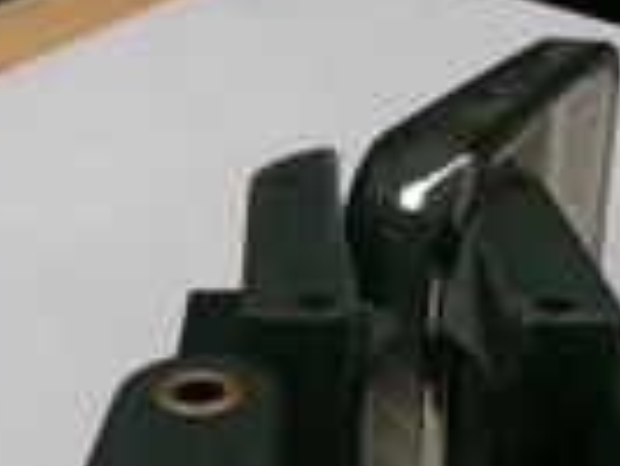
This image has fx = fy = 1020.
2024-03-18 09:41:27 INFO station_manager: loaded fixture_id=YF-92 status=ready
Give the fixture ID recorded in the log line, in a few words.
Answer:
YF-92
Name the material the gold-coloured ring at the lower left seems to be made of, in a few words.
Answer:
metal, likely brass
Camera-to-spot at (473, 188) range? No need to be exact.
Answer:
4 inches.
Pixel (104, 16) to the spot at (473, 188), how far? No need to be exact.
Answer:
20 inches.
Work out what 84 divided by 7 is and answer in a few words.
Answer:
12
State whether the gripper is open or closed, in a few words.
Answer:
closed around an object
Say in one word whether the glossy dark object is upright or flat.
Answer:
upright
